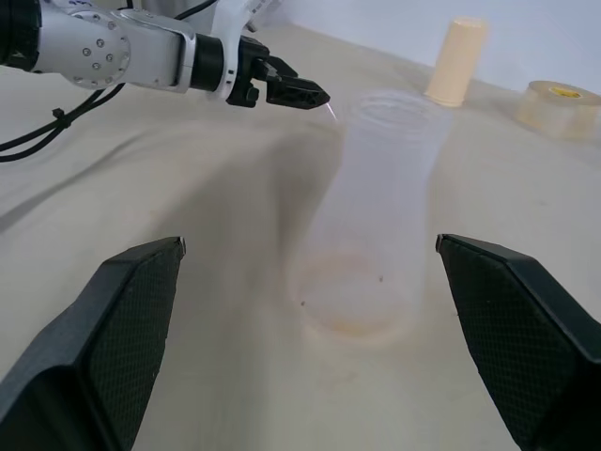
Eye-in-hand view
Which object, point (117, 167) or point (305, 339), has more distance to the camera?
Point (117, 167).
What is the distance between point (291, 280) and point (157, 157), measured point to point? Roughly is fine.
207mm.
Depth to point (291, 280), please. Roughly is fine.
249mm.
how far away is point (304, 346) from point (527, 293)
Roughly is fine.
160mm.
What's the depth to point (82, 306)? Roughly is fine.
63mm.
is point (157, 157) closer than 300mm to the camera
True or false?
False.
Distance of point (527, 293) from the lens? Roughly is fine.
66mm.
